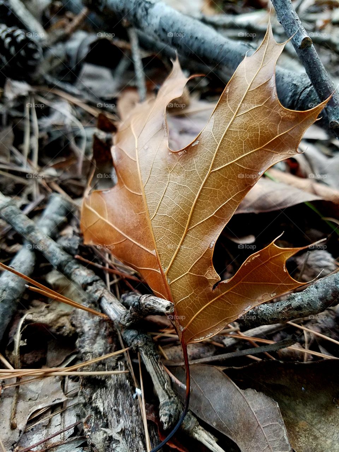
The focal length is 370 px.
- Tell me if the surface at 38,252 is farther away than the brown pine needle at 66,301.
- yes
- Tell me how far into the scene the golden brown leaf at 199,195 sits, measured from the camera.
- 13.8 centimetres
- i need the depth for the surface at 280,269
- 12.4 centimetres
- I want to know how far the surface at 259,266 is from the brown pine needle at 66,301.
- 8.3 centimetres
